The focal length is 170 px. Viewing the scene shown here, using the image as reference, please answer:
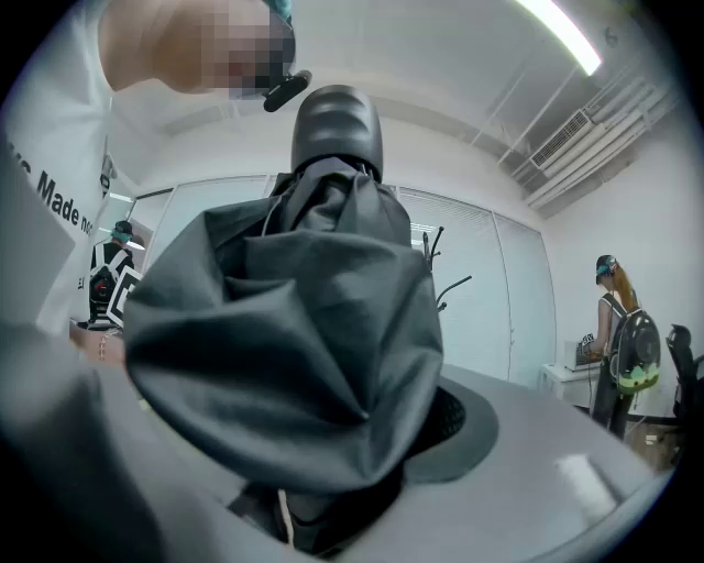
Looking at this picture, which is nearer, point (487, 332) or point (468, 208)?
point (487, 332)

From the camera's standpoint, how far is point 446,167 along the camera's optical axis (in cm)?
158.6

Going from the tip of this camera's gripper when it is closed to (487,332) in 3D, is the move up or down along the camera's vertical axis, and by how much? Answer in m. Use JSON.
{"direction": "down", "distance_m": 0.398}

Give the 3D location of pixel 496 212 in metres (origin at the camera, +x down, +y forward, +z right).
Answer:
(-0.777, 1.508, 1.697)

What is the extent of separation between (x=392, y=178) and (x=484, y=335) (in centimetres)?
164.1

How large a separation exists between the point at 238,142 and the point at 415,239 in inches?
81.82

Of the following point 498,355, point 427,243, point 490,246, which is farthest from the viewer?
point 490,246

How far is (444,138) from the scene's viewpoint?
1.752 meters

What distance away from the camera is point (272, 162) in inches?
50.37

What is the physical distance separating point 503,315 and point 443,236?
0.910 m

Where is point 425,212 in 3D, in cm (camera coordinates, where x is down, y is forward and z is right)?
(-60.5, 138.8, 66.8)

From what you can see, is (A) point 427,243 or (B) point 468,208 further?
(B) point 468,208

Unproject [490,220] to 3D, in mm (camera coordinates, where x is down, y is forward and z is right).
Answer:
(-648, 1473, 1528)

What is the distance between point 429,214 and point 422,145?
1107 millimetres

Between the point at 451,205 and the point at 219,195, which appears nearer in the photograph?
the point at 219,195

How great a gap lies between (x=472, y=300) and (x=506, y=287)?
0.509 m

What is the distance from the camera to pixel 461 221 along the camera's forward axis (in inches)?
55.52

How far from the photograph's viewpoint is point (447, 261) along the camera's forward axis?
127.5 centimetres

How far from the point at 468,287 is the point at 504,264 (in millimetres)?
622

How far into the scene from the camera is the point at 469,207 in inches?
58.31

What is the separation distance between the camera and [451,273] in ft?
4.102

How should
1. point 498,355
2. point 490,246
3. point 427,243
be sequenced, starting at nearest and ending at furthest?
point 427,243 < point 498,355 < point 490,246

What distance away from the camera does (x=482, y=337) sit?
44.02 inches

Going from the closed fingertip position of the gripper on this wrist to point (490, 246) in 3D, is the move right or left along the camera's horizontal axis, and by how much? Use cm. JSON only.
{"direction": "right", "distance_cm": 139.2}

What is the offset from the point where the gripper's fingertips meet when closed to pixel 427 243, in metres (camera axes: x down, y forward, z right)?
(-0.252, 0.771, 0.431)

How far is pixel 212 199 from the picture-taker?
1167mm

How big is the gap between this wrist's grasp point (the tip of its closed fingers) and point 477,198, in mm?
2253
